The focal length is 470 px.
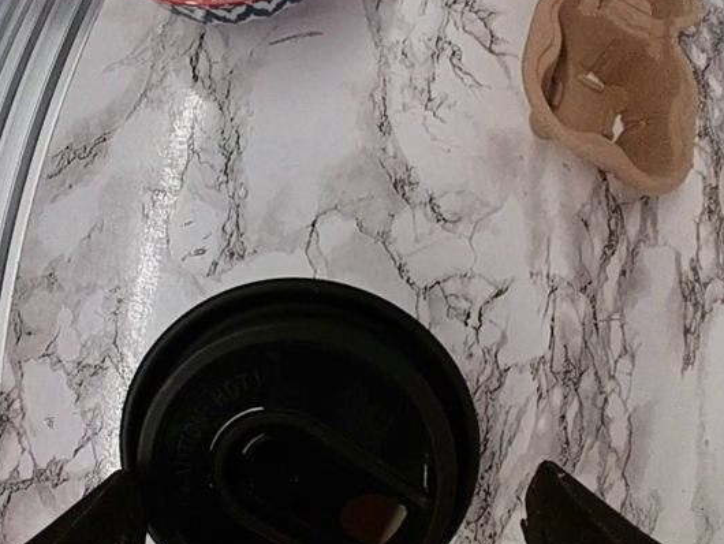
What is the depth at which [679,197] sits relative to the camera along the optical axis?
24.3 cm

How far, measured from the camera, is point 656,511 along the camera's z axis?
9.00 inches

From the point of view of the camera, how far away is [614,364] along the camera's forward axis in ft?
0.76

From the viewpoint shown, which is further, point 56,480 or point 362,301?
point 56,480

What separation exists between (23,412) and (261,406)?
193 millimetres

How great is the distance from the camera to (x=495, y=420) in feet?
0.73

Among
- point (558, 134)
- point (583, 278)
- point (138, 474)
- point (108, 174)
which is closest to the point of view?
point (138, 474)

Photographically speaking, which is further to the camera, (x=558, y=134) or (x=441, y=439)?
(x=558, y=134)

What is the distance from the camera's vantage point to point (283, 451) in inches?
3.86

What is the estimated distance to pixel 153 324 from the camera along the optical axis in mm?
208

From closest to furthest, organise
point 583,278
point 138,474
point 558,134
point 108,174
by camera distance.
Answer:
point 138,474 < point 558,134 < point 108,174 < point 583,278

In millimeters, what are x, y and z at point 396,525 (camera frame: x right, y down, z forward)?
(9, 59, 99)

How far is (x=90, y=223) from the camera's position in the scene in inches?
8.22

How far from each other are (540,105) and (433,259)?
8.7 cm

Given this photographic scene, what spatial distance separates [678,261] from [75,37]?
14.92 inches

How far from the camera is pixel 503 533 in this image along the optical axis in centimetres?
21.9

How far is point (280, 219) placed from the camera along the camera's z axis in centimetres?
21.8

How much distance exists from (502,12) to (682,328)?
214mm

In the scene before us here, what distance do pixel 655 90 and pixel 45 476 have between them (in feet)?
1.29

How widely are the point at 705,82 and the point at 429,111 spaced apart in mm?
217

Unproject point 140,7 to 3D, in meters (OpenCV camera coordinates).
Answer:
(-0.125, -0.151, 0.218)

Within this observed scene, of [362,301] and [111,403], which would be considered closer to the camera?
[362,301]

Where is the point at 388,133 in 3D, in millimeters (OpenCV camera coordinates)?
(14, -68, 226)
